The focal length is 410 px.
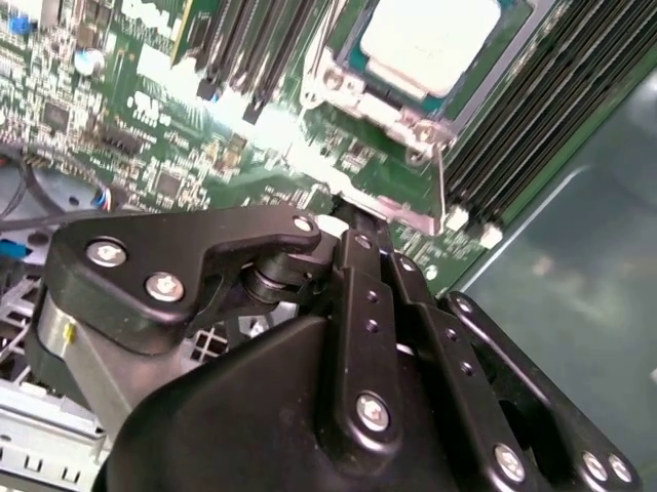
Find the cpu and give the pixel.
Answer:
[431,35]

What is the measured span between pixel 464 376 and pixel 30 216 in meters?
0.23

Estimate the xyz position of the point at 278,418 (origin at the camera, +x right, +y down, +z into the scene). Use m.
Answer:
(-0.008, 0.028, 0.065)

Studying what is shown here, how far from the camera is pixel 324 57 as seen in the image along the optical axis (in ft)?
0.56

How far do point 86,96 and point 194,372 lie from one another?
174 mm

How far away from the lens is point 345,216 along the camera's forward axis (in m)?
0.15

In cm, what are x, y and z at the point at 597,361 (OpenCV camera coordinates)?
(16.8, 7.4, 25.0)

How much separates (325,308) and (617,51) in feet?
0.54

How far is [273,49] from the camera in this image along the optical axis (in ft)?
0.56

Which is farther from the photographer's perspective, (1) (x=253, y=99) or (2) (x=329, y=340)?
(1) (x=253, y=99)

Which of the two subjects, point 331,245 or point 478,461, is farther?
point 331,245

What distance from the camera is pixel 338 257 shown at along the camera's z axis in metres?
0.12

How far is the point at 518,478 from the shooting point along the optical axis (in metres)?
0.06

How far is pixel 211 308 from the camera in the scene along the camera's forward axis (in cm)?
10.0

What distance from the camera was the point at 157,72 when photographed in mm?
179

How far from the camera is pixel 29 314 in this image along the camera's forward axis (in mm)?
211

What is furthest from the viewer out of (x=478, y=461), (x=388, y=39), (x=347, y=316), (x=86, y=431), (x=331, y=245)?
(x=86, y=431)

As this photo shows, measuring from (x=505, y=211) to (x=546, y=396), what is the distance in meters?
0.12
